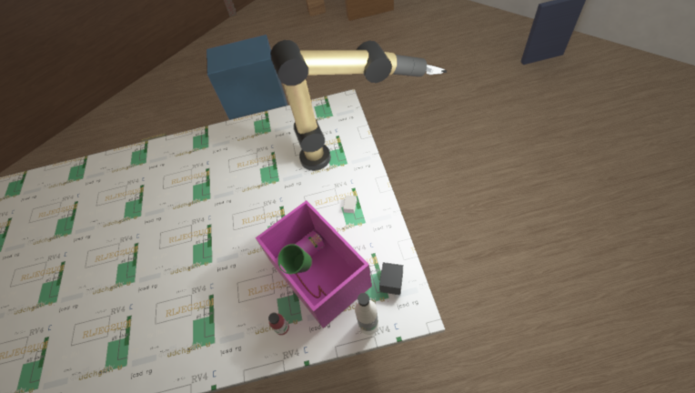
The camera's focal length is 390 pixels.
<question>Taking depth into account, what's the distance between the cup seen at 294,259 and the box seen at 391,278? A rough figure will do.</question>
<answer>0.30 metres.</answer>
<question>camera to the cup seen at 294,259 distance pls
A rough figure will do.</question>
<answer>1.20 metres.</answer>
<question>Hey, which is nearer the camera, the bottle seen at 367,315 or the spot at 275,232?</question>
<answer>The bottle seen at 367,315.</answer>
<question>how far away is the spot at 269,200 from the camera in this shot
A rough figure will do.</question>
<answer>1.47 metres.</answer>
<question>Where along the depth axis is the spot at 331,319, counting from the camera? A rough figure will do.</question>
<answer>1.18 metres.</answer>
